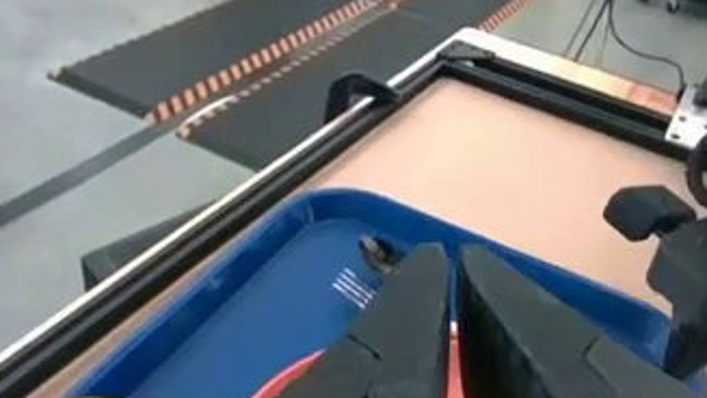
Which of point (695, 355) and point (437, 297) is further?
point (695, 355)

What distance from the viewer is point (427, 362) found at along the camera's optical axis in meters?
0.069

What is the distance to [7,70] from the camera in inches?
105.93

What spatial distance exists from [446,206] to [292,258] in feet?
0.556

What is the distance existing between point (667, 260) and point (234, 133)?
7.119 ft

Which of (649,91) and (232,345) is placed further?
(649,91)

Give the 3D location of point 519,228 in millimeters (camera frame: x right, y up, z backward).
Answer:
(161, -28, -670)

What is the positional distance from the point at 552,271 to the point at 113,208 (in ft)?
5.799

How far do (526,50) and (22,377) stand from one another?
75.0cm

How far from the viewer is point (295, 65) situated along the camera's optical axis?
112.84 inches

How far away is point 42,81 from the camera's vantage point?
104.55 inches

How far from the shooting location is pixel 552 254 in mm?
644

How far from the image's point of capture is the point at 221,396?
0.498 m

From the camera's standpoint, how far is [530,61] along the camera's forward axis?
0.946 m

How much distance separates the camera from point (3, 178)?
2.200 m

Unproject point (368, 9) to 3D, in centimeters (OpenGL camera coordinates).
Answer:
(7.8, 92.6, -337.6)

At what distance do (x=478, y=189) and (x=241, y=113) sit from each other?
1943 millimetres

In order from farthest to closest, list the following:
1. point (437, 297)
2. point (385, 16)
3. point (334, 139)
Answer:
1. point (385, 16)
2. point (334, 139)
3. point (437, 297)

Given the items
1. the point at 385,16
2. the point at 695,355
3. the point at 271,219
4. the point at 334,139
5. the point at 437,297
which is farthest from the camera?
the point at 385,16

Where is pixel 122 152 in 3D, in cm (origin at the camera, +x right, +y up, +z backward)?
(-75.6, 15.6, -233.9)

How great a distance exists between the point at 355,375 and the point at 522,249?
0.599 metres

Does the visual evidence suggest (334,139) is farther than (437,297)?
Yes

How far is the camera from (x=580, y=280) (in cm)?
58.2
